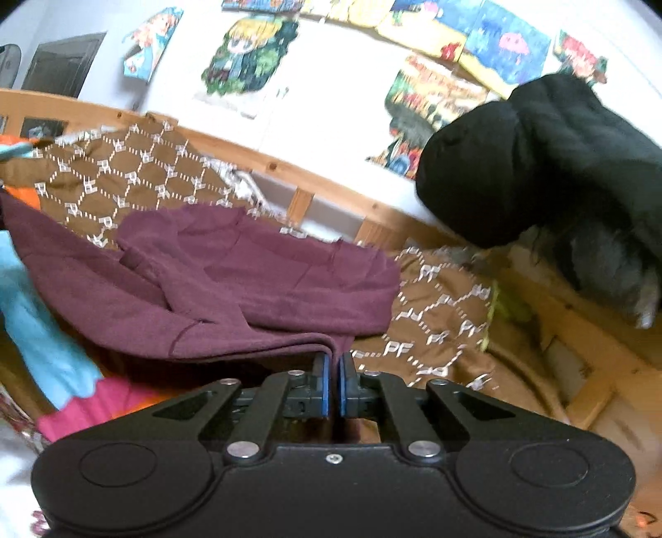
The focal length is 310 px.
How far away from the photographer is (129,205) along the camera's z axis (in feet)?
1.550

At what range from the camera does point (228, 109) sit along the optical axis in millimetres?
793

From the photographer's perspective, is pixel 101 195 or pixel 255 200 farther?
pixel 255 200

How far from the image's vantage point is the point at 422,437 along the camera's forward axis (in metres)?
0.059

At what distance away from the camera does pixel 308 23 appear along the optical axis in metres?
0.689

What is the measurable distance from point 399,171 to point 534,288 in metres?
0.469

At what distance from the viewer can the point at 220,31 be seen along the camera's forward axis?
715 mm

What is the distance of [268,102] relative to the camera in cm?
77.7

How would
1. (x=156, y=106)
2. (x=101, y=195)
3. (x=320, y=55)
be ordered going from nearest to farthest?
1. (x=101, y=195)
2. (x=320, y=55)
3. (x=156, y=106)

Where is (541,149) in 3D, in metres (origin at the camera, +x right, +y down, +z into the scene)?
(0.326, -0.215, 0.372)

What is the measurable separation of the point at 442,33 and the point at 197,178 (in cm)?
81.1

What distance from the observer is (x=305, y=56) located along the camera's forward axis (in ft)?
2.380

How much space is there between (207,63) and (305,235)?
28.81 inches

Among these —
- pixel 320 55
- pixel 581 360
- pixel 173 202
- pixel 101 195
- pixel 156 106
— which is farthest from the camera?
pixel 156 106

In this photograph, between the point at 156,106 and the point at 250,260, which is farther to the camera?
the point at 156,106

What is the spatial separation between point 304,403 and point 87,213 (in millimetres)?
523

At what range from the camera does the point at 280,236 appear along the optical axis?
1.900 feet

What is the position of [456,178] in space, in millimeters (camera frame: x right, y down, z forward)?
(208, -183, 478)

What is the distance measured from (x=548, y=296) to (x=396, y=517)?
58.2 cm

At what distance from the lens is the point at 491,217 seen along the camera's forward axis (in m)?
0.473

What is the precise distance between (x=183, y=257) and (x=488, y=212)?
0.481 metres

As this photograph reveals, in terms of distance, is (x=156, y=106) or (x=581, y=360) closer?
(x=581, y=360)

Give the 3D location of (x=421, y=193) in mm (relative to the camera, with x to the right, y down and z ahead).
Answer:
(163, -174, 547)
